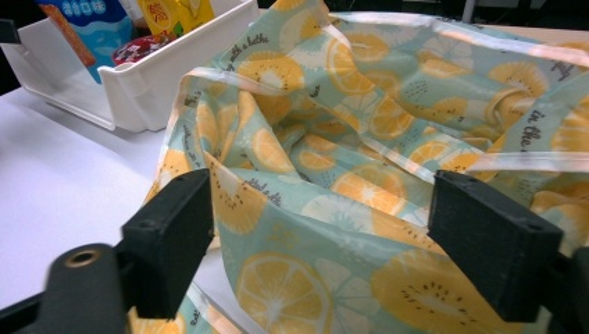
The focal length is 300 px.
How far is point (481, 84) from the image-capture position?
20.0 cm

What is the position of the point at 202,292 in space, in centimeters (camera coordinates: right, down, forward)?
(-5.7, 7.8, 18.6)

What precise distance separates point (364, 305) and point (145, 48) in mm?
312

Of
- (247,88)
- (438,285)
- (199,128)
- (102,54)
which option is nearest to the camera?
(438,285)

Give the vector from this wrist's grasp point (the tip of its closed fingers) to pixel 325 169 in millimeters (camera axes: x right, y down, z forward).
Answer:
(16, -5, 128)

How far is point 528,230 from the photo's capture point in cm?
6.3

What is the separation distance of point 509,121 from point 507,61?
0.037 metres

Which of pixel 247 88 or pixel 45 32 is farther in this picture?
pixel 45 32

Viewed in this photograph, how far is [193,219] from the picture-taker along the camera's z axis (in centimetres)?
8.0

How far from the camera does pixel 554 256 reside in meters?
0.064

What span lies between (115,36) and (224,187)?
0.348m

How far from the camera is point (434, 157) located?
0.222 m

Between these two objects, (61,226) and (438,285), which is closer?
(438,285)

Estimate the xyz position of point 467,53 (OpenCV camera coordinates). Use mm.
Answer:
(117, -76, 202)

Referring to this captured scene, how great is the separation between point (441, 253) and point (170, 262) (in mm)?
76

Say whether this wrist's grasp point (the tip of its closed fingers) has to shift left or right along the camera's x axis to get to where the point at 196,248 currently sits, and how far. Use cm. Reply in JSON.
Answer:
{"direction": "left", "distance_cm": 3.5}

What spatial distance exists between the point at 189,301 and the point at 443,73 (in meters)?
0.228

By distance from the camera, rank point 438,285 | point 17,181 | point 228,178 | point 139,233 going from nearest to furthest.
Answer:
point 139,233
point 438,285
point 228,178
point 17,181

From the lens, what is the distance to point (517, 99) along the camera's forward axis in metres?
0.181

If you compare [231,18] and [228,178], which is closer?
[228,178]

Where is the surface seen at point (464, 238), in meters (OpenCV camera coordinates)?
(0.045, 0.019, 0.080)

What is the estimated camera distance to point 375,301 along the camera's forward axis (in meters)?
0.116

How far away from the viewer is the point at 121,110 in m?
0.289

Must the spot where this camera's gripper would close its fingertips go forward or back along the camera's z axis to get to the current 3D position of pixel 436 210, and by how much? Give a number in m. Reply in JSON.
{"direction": "back", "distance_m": 0.021}

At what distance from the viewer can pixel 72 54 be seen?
1.480 feet

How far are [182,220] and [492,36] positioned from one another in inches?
8.33

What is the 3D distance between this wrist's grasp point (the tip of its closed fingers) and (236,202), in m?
0.038
